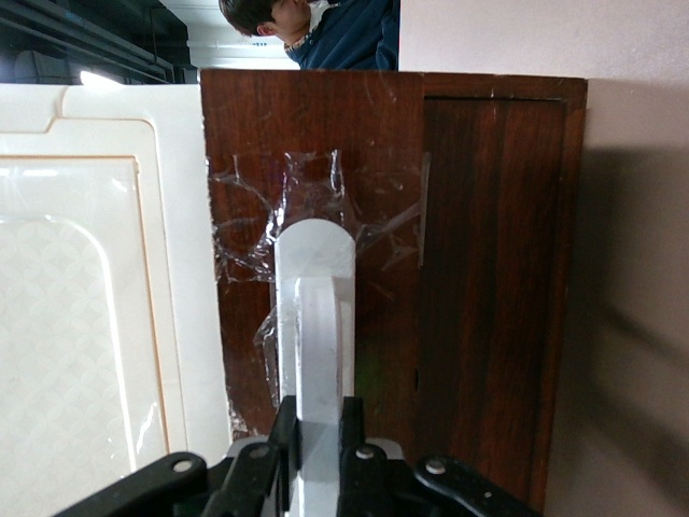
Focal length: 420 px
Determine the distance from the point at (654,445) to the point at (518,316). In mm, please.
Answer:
89 mm
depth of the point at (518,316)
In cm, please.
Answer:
25.5 cm
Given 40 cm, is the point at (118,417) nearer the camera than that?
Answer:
yes
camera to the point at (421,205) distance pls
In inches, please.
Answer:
6.3 in
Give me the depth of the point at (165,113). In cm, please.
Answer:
22.1 cm
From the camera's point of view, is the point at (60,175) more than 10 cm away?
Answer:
yes
